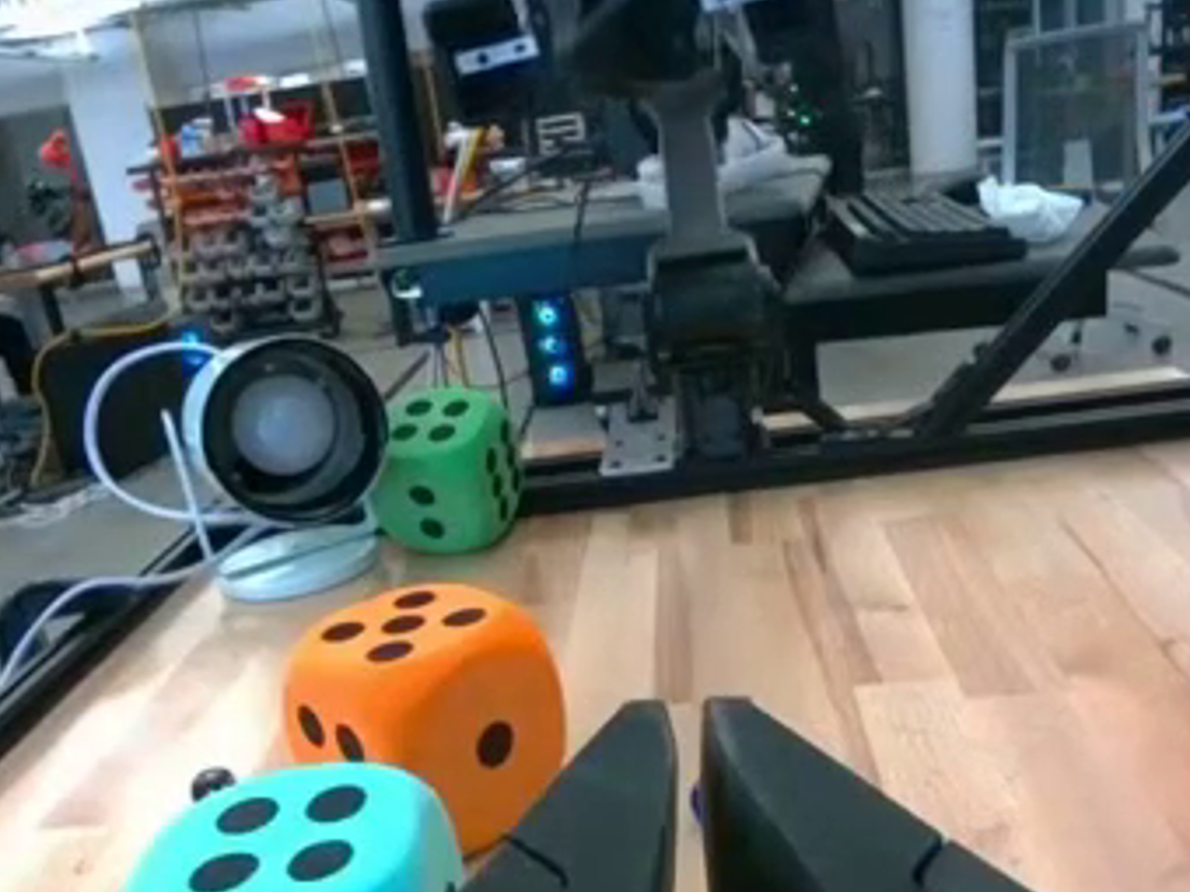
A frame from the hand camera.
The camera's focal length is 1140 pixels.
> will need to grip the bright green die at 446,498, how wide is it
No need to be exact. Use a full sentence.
The physical width of the bright green die at 446,498 comes out to 86 mm.
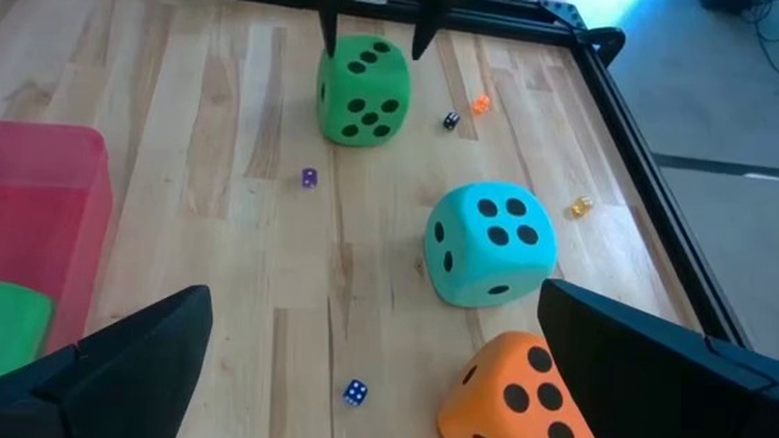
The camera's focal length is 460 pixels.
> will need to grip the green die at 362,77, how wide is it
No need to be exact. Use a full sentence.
The physical width of the green die at 362,77 comes out to 85 mm.
